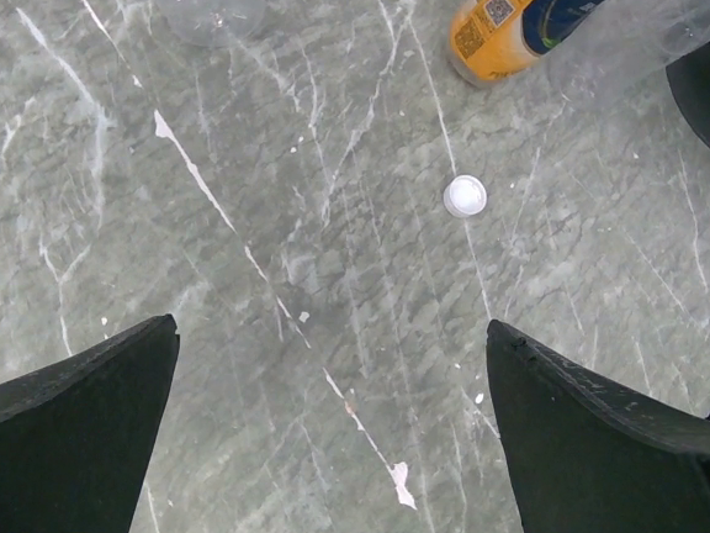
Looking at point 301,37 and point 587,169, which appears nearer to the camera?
point 301,37

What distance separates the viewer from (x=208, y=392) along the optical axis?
34.3cm

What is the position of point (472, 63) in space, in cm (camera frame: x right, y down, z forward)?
(9.2, -15.8, 41.5)

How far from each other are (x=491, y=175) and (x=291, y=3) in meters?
0.208

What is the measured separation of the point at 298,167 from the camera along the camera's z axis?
0.389 m

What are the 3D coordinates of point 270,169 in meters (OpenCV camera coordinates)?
(-0.061, -0.069, 0.383)

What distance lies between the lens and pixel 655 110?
1.623 ft

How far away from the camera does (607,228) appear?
1.485 ft

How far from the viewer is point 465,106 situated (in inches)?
17.24

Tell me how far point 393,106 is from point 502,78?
0.107 m

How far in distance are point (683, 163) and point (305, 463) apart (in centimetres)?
42.9

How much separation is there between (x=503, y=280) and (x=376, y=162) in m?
0.135

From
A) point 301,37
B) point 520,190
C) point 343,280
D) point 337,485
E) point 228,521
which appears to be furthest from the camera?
point 520,190

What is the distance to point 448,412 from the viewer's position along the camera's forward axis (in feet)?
1.255

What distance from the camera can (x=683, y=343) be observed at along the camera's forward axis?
0.450 metres

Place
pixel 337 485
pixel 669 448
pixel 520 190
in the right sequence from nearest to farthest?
1. pixel 669 448
2. pixel 337 485
3. pixel 520 190

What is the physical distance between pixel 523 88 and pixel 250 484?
0.380 metres

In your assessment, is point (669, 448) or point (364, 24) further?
point (364, 24)

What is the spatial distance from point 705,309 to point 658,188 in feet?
0.373

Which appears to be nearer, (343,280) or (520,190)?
(343,280)

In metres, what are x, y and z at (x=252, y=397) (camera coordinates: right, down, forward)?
(-0.068, 0.086, 0.349)

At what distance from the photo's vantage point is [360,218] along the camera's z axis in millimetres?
394

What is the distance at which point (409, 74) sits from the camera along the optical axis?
430 mm
